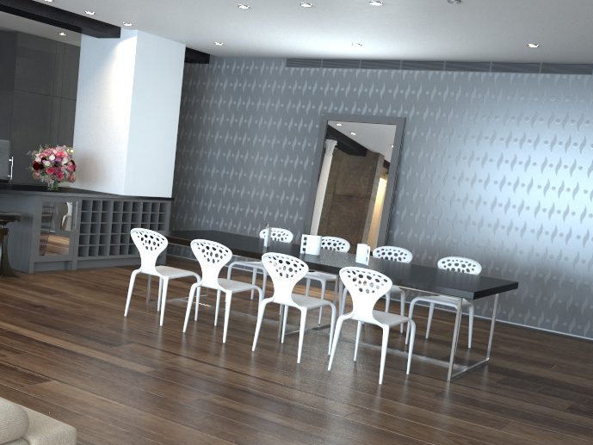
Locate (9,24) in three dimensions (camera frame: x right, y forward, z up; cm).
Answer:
(-384, 1025, 264)

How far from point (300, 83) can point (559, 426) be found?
651 centimetres

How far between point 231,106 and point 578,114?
4770mm

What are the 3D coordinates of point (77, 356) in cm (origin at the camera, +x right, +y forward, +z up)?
(-156, 535, -96)

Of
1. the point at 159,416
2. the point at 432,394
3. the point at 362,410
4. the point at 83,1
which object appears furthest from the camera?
the point at 83,1

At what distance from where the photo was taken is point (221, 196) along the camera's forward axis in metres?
11.1

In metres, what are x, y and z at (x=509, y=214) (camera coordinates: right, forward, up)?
(2.48, 8.95, 0.09)

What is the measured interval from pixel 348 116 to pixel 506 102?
2039 mm

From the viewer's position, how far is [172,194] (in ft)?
38.1

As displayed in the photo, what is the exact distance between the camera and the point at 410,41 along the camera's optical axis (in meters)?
8.40

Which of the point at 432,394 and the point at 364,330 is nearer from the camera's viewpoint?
the point at 432,394

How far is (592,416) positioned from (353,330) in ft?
8.44

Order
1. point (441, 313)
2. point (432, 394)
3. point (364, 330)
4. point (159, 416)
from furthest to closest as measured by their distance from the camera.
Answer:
point (441, 313) → point (364, 330) → point (432, 394) → point (159, 416)

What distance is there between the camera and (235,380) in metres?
5.21

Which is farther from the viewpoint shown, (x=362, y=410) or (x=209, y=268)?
(x=209, y=268)

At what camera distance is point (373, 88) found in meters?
9.88

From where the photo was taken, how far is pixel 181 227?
1152 cm

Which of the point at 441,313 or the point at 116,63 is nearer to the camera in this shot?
the point at 441,313

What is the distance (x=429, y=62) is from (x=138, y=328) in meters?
5.11

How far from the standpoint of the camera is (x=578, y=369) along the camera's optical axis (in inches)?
270

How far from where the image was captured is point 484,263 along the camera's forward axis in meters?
9.10

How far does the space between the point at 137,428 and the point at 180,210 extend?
7628mm

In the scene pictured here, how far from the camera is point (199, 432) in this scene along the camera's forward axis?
412 cm
